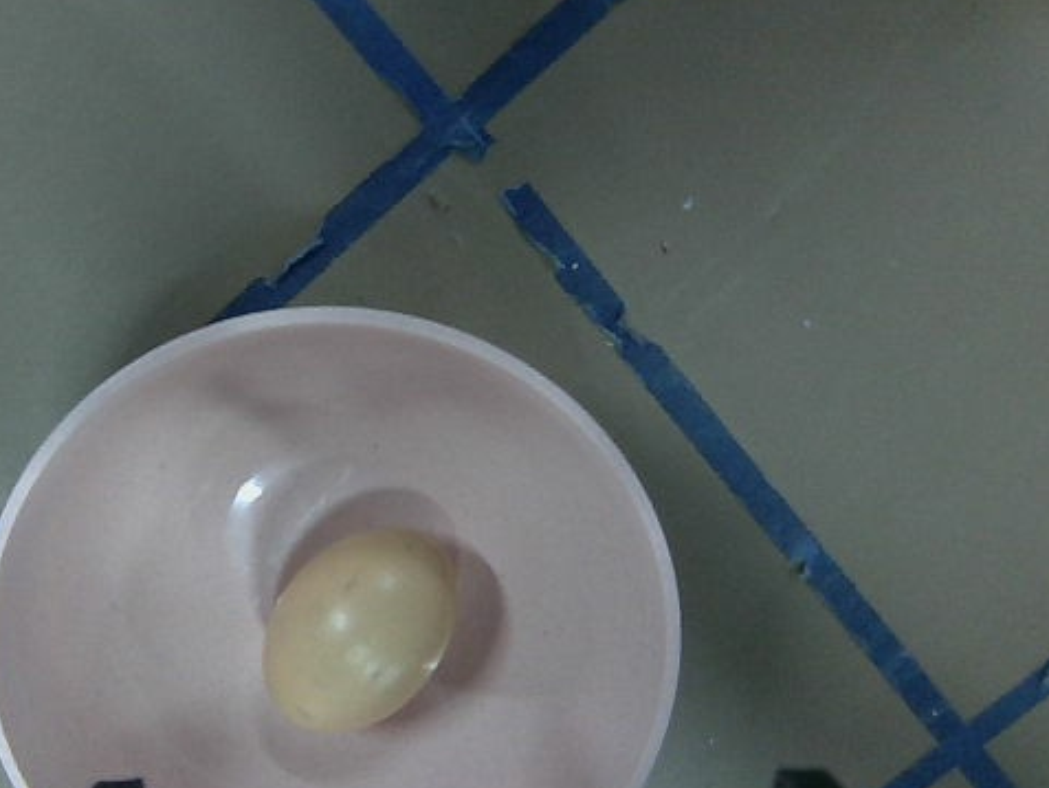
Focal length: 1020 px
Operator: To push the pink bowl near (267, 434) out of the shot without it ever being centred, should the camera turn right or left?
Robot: right
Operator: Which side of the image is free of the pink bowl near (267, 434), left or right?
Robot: right
